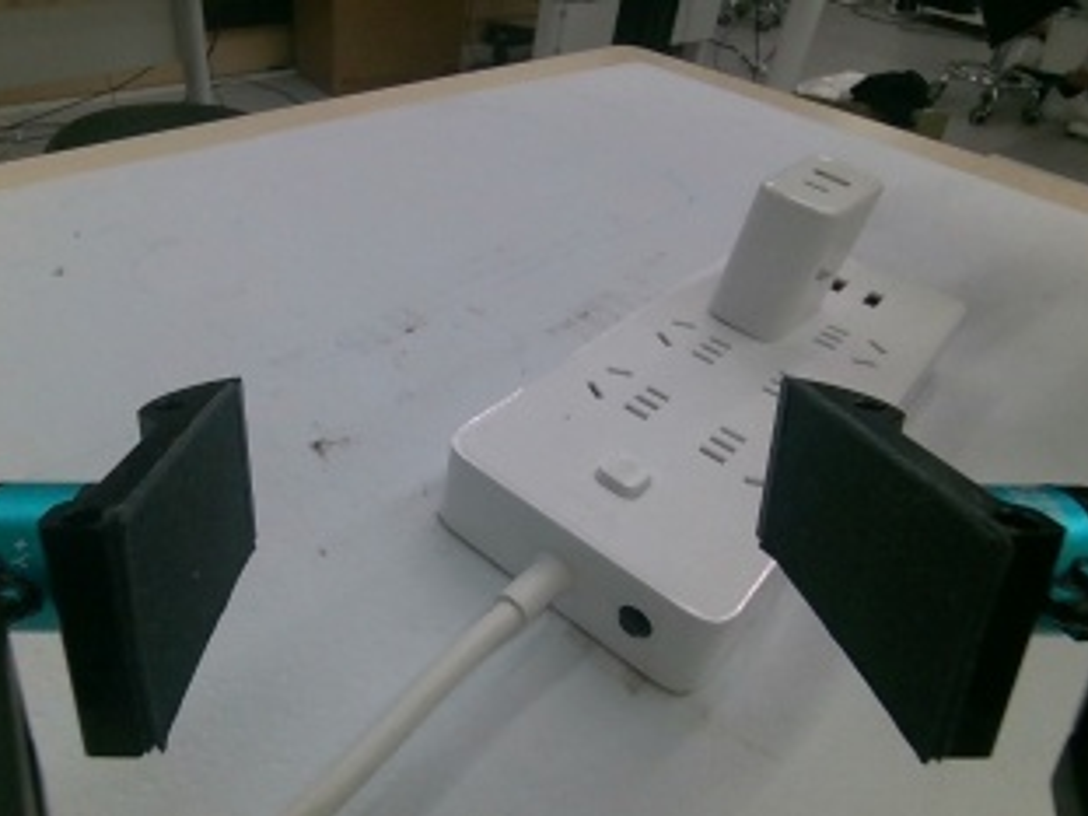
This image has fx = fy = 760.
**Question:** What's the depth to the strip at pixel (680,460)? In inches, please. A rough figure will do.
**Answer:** approx. 8 in

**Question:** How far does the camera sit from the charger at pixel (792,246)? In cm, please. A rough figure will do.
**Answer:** approx. 24 cm

